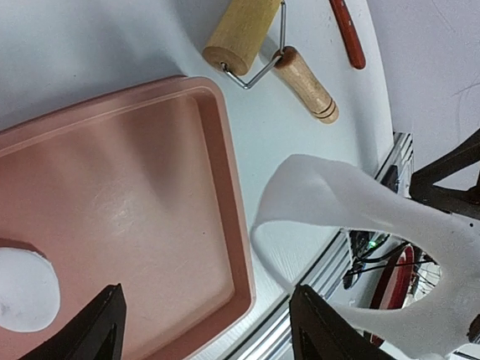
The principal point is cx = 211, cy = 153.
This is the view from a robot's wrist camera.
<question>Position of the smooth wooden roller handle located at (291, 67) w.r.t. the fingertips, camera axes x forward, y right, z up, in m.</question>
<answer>0.159, 0.075, 0.133</answer>
